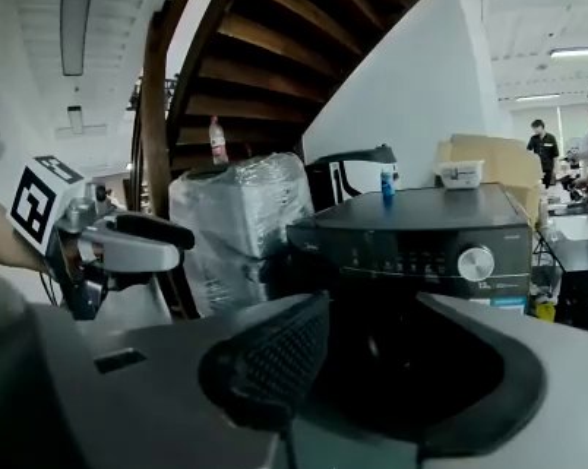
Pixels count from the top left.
<question>The round silver knob seen at 477,265 or the spot at 231,282, farther from camera? Answer in a sentence.</question>
<answer>The farther one is the spot at 231,282.</answer>
<question>From where this photo was taken, how far away is the spot at 236,72? Use centimetres. Tell me briefly.</question>
<answer>Somewhere near 122.1 cm.</answer>
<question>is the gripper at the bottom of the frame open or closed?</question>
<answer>The gripper is open, with a gap between its two dark fingers.</answer>
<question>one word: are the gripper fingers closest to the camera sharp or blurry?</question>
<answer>Blurry</answer>
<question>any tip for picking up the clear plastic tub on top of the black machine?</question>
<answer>Grip gently so it doesn't crush.</answer>
<question>Checking: how far is the spot at 539,177 from the round silver knob seen at 477,265? Use centimetres. Tell me briefly.</question>
<answer>Just about 93.2 cm.</answer>
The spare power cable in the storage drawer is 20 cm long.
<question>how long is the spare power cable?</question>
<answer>The spare power cable is 20 cm long.</answer>
